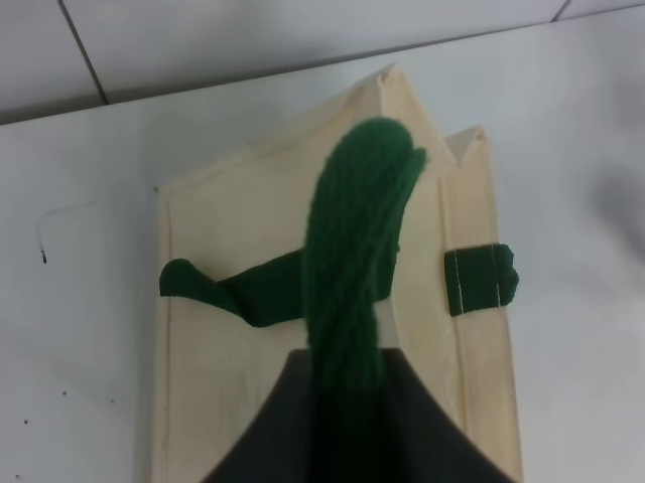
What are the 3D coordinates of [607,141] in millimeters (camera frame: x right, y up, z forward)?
(247, 92, 545)

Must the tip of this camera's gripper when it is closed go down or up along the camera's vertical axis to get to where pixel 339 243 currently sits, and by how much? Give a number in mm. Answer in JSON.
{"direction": "up", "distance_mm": 30}

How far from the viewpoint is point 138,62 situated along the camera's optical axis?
18.72 inches

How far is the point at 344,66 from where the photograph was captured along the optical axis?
1.715ft

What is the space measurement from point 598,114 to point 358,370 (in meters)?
0.527

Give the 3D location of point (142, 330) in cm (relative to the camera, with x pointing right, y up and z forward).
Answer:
(-13.6, -6.3, 44.9)

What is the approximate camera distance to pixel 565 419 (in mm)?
485

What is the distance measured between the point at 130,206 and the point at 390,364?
39.6 centimetres

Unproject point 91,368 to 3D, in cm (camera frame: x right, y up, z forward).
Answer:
(-16.9, -8.8, 43.9)

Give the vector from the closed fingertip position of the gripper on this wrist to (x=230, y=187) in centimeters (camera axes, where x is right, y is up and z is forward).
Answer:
(-7.6, 7.3, 32.9)

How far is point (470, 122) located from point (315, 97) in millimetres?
135

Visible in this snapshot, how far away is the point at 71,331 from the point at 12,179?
0.124m

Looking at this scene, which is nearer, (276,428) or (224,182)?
(276,428)

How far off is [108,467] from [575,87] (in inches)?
19.41

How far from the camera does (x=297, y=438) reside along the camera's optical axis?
8.8 cm

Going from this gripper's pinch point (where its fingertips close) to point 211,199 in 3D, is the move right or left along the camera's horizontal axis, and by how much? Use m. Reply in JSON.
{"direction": "left", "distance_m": 0.091}

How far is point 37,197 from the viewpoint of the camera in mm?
460

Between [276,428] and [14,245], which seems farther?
[14,245]

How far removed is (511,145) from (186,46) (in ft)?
0.920

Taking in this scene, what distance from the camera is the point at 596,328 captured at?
506mm

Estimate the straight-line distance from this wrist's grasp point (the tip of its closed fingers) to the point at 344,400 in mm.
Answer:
25

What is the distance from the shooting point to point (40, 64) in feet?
1.462

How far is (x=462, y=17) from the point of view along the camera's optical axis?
1.750 feet

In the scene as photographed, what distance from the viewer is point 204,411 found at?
0.426m

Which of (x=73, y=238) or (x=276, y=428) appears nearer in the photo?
(x=276, y=428)
